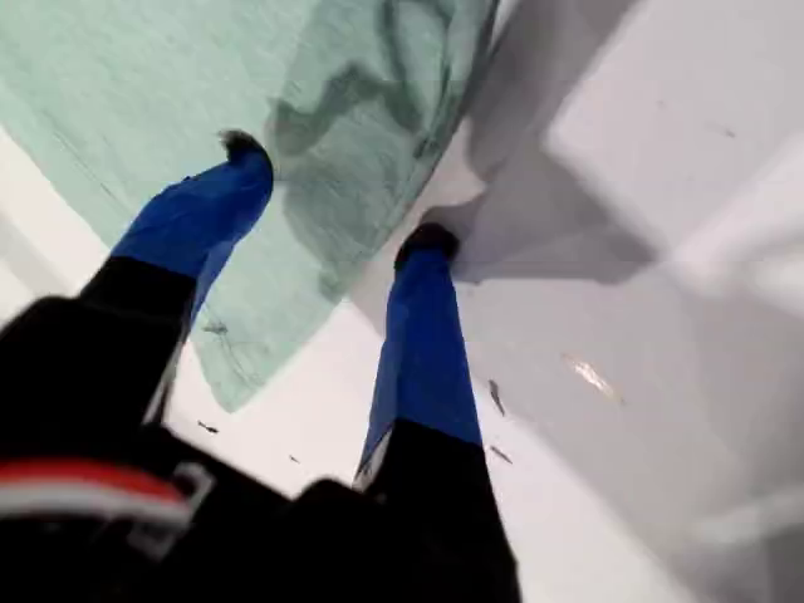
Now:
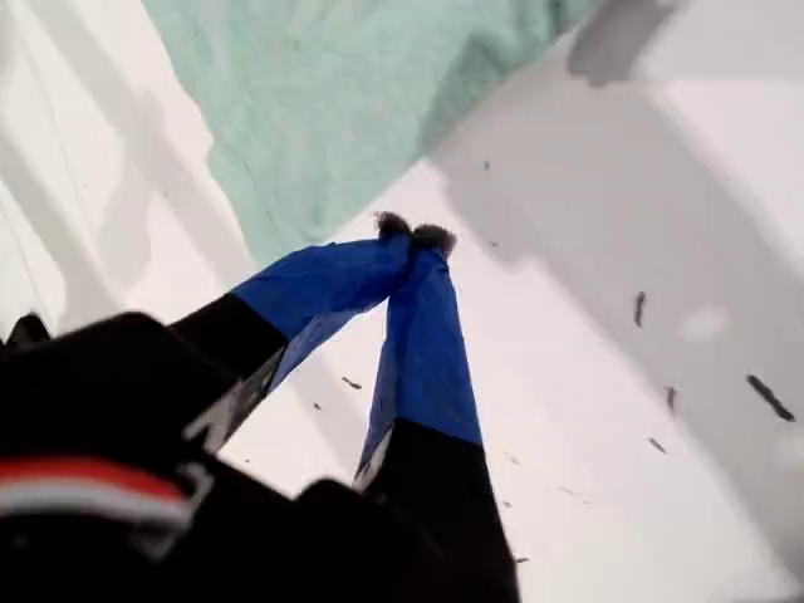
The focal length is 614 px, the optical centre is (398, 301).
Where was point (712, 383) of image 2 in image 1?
[560, 398]
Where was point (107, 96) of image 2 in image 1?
out of view
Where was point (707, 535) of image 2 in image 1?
[604, 571]
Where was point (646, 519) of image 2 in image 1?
[540, 559]
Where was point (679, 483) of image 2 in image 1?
[559, 515]
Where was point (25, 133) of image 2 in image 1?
out of view
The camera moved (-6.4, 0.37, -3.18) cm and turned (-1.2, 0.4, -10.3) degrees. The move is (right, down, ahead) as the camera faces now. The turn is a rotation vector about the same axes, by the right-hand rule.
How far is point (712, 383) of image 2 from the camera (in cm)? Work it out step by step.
Same point in image 1: (560, 398)
Lens distortion: small
Without the rotation = (560, 398) rotated by (1.2, -0.4, 10.3) degrees = (536, 412)
Parallax in x = 536 - 712 = -176 px
Pixels from centre = 536 - 398 = 138 px
Depth = (focal length * move right - pixels from centre * move ahead) / parallax = (614 * (-6.4) - 138 * (-3.18)) / (-176) = (-3929.6 - (-438.84)) / (-176) = -3490.76 / (-176) = 19.8 cm
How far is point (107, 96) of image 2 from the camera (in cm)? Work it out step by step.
Same point in image 1: out of view, so can't triangulate
Depth by eye: about 39.7 cm
